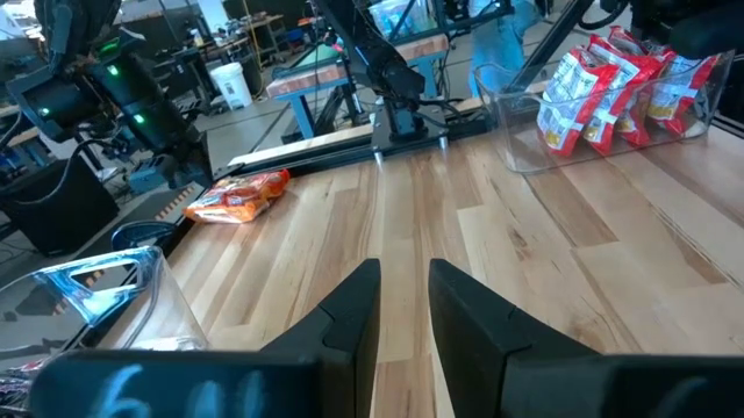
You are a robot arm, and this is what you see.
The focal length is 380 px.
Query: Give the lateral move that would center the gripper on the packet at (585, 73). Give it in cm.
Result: 22.2 centimeters right, roughly.
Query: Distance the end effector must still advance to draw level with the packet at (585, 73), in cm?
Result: Roughly 34.5 centimeters ahead of the tips.
